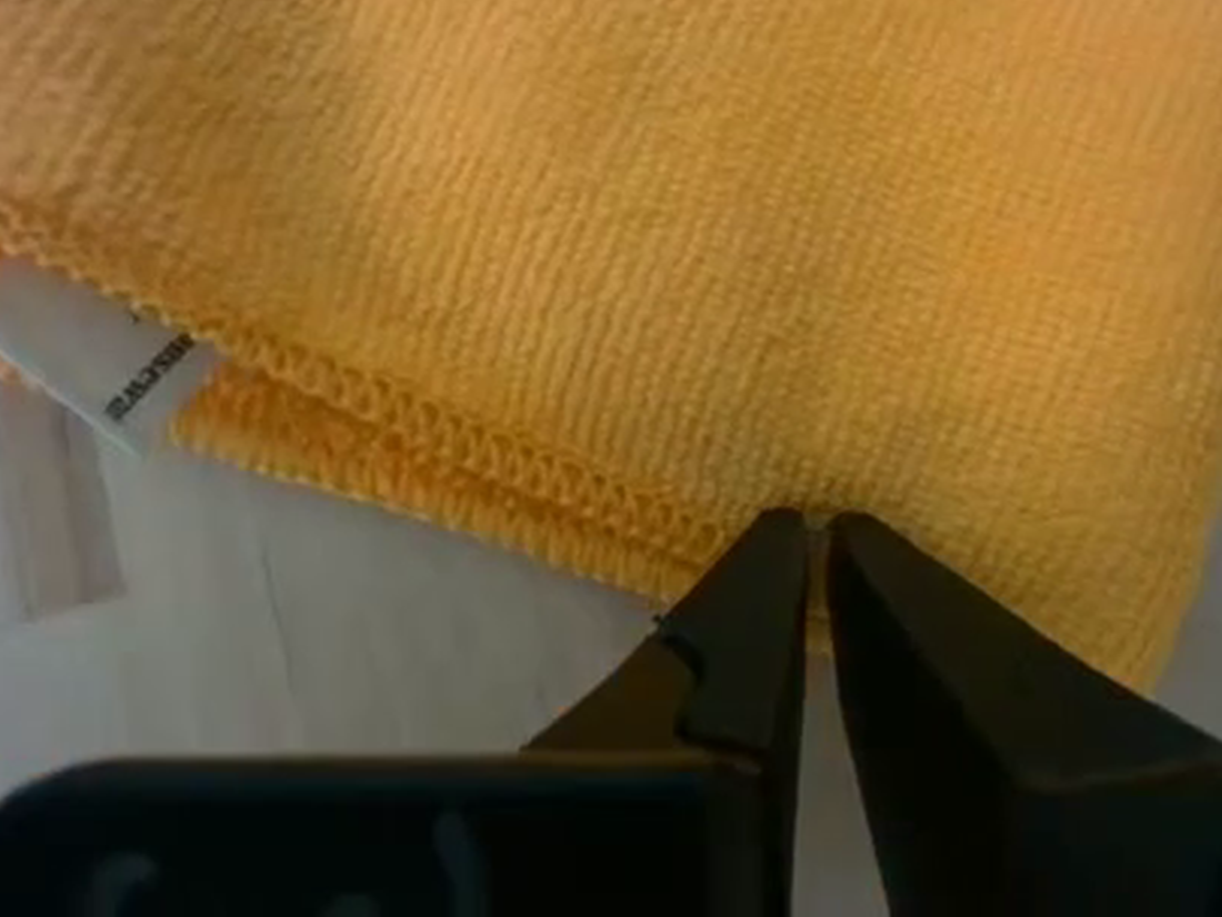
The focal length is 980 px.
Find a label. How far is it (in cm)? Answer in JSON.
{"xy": [122, 369], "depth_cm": 10.2}
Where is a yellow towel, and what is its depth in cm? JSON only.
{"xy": [698, 173], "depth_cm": 11.0}
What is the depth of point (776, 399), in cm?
10.8
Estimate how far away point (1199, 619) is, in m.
0.114
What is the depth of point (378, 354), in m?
0.103
